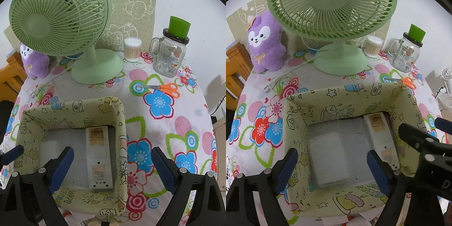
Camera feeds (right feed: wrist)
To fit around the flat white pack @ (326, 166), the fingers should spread 5 cm.
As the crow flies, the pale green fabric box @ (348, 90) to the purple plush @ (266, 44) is 29 cm.
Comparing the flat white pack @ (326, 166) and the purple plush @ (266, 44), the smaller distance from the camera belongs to the flat white pack.
